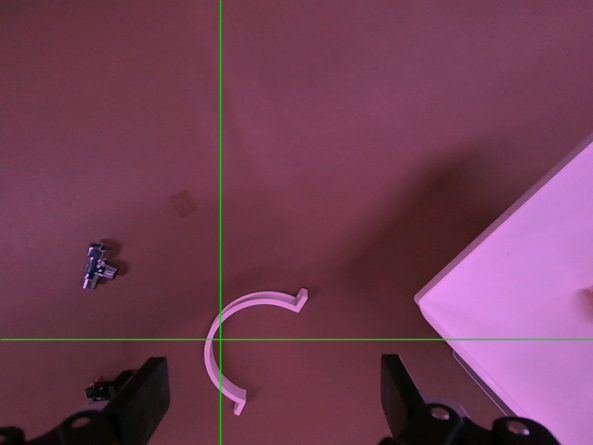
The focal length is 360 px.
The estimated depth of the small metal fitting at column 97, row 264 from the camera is 43.4 centimetres.
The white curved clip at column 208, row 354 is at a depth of 47.0 centimetres.
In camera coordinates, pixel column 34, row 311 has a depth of 45.3 centimetres.
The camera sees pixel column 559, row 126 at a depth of 46.9 centimetres.
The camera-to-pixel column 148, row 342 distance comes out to 47.6 centimetres.
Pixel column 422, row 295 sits 27.9 centimetres from the camera.
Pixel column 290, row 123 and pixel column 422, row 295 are 26.2 centimetres apart.
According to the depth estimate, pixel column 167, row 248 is 45.3 centimetres from the camera.
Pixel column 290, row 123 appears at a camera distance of 43.7 centimetres.
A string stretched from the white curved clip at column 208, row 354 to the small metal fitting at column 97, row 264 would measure 17.9 centimetres.
